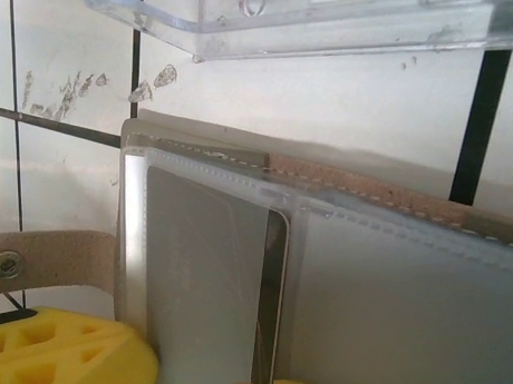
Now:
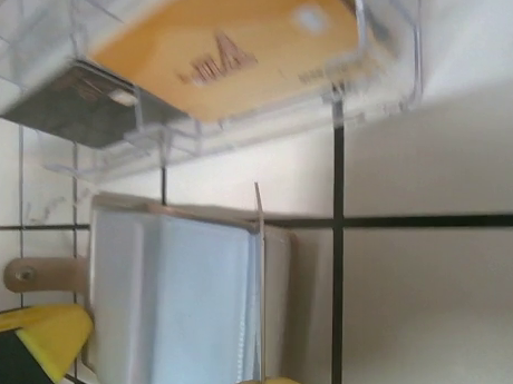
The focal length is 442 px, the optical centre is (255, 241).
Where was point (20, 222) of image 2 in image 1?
[14, 105]
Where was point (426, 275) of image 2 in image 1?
out of view
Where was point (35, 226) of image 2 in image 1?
[41, 120]
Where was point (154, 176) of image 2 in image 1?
[433, 66]
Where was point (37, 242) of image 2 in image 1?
[47, 149]
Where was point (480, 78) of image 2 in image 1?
out of view
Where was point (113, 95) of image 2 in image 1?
out of view
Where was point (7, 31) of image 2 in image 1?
out of view
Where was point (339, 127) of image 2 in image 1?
out of view
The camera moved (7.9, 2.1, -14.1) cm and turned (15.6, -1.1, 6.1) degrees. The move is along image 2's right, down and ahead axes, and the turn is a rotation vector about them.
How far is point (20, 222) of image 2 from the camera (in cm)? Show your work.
Same point in image 1: (14, 105)
Lens distortion: small
With the camera's turn undone = (14, 105) rotated by (-15.6, 1.1, -6.1) degrees = (27, 254)
Parallax in y = 254 - 222 = 32 px
Pixels from centre = 254 - 241 = 13 px
Depth = (focal length * move down - pixels from centre * move ahead) / parallax = (442 * 2.1 - 13 * (-14.1)) / 32 = (928.2 - (-183.3)) / 32 = 1111.5 / 32 = 34.7 cm
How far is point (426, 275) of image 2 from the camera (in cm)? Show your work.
Same point in image 1: out of view, so can't triangulate
Estimated depth ≈ 12.4 cm
